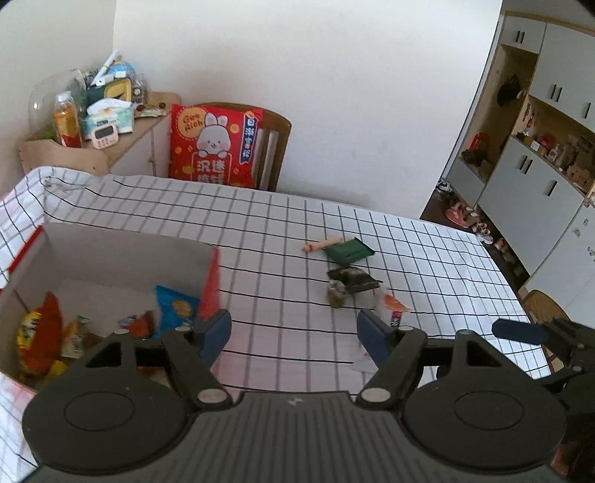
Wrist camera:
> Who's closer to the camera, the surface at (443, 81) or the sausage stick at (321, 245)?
The sausage stick at (321, 245).
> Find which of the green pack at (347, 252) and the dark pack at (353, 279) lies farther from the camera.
The green pack.
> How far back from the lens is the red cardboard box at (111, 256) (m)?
Approximately 0.315 meters.
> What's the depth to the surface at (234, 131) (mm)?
Approximately 972 millimeters.
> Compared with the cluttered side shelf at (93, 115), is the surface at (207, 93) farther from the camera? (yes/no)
Yes.
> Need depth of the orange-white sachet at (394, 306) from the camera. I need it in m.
Approximately 0.375 meters.
